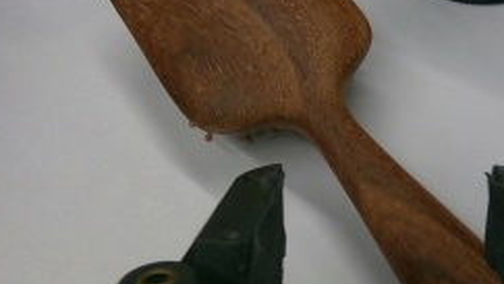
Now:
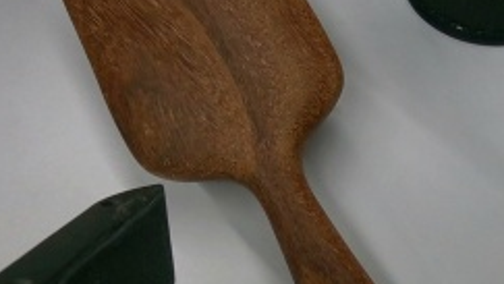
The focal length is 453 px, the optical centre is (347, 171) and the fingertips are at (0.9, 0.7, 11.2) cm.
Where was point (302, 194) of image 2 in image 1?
[350, 122]
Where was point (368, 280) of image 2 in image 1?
[423, 189]
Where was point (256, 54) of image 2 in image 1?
[291, 12]
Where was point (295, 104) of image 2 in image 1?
[332, 48]
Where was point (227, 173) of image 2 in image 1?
[276, 113]
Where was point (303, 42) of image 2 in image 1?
[331, 1]
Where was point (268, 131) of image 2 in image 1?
[311, 71]
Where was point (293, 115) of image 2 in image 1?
[331, 57]
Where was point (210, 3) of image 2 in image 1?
out of view
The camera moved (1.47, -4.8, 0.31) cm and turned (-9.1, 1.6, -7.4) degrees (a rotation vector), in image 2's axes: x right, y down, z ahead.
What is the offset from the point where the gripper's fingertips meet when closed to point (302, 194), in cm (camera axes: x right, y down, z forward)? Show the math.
Match in image 1: (350, 122)
Lens distortion: small
Without the rotation = (350, 122) rotated by (9.1, -1.6, 7.4) degrees = (348, 47)
Disparity in y = 47 − 194 = -147 px
Pixels from centre = 47 − 171 = -124 px
Depth = (focal length × move down − pixels from centre × move ahead) / disparity = (453 × (-4.8) − (-124) × 0.31) / (-147) = (-2174.4 − (-38.44)) / (-147) = -2135.96 / (-147) = 14.5 cm
Right of the camera = (x − centre x) × depth / focal length = (302 − 347) × 14.5 / 453 = -1.4 cm
Down from the camera = (y − centre y) × depth / focal length = (194 − 171) × 14.5 / 453 = 0.7 cm
From the fingertips = (right, down, depth) − fingertips = (-1.4, 0.7, 14.5) − (0.9, 0.7, 11.2) = (-2.3, 0.0, 3.3) cm
Between the fingers? no
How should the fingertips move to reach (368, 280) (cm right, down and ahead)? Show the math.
Match in image 1: (423, 189)
Lens distortion: small
Without the rotation = (423, 189) rotated by (9.1, -1.6, 7.4) degrees = (412, 126)
Disparity in y = 126 − 280 = -154 px
Pixels from centre = 126 − 171 = -45 px
Depth = (focal length × move down − pixels from centre × move ahead) / disparity = (453 × (-4.8) − (-45) × 0.31) / (-154) = (-2174.4 − (-13.95)) / (-154) = -2160.45 / (-154) = 14.0 cm
Right of the camera = (x − centre x) × depth / focal length = (368 − 347) × 14.0 / 453 = 0.6 cm
Down from the camera = (y − centre y) × depth / focal length = (280 − 171) × 14.0 / 453 = 3.4 cm
From the fingertips = (right, down, depth) − fingertips = (0.6, 3.4, 14.0) − (0.9, 0.7, 11.2) = (-0.3, 2.7, 2.8) cm
Between the fingers? no
